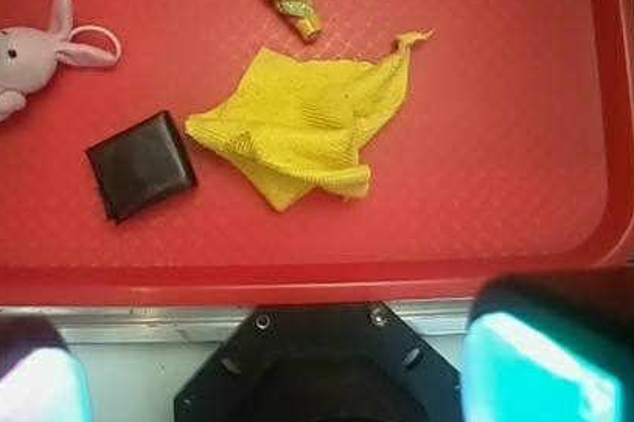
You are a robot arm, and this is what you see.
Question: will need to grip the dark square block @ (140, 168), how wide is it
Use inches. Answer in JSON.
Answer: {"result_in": 1.9}

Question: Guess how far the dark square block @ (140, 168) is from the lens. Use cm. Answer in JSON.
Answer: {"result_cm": 25.5}

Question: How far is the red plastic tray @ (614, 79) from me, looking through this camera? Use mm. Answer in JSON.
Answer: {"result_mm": 279}

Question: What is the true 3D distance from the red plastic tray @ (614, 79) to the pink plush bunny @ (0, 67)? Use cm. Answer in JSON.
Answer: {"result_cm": 32.7}

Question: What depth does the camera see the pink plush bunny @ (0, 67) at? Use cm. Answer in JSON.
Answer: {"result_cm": 24.7}

